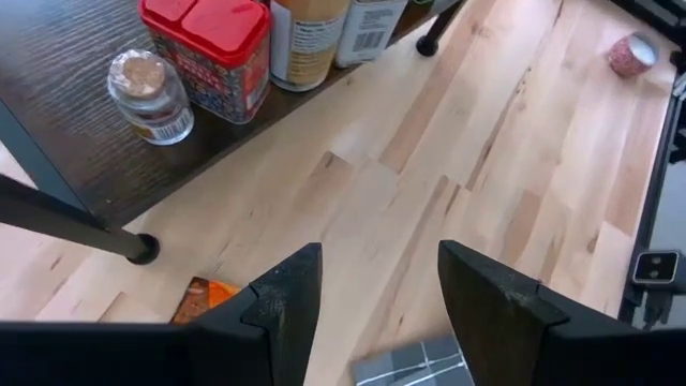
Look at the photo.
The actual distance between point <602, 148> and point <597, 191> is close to 6.9 cm.
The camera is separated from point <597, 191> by 46.5 cm.
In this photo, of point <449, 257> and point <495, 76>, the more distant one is point <495, 76>.
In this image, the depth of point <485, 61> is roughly 48.3 cm.
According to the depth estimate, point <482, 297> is 7.6 cm from the camera.
